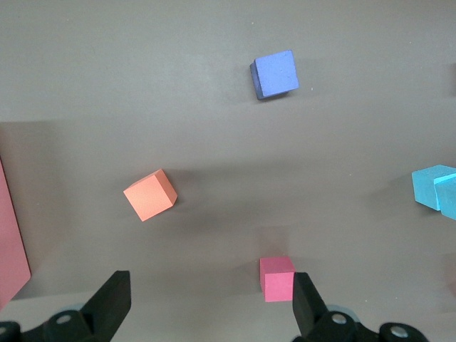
forward distance from the gripper tips along the gripper's pointing direction to the red cube at pixel 276,277: 12.8 inches.
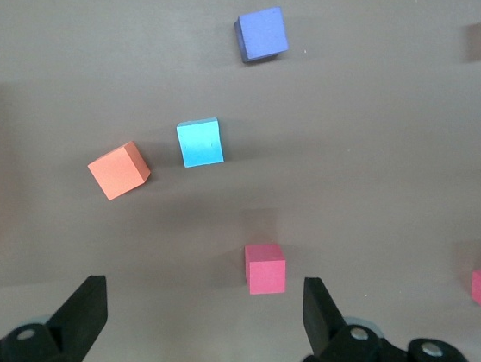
forward distance from the gripper tips along the gripper's pointing direction to the blue block: 12.7 inches.
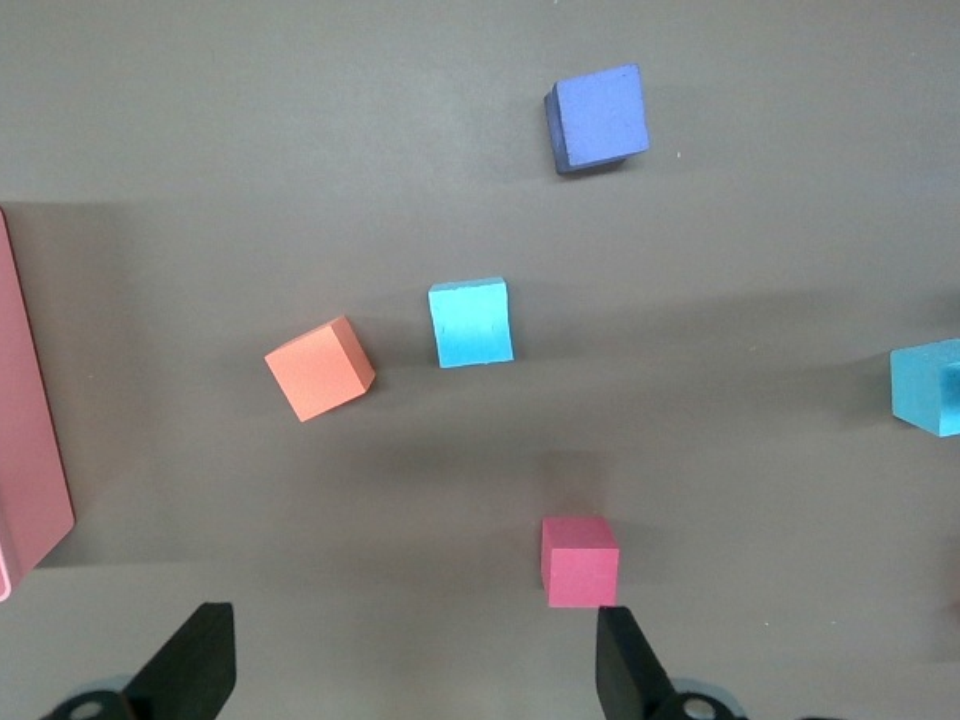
forward distance from the gripper tips along the gripper's pointing direction to the blue block: 12.5 inches.
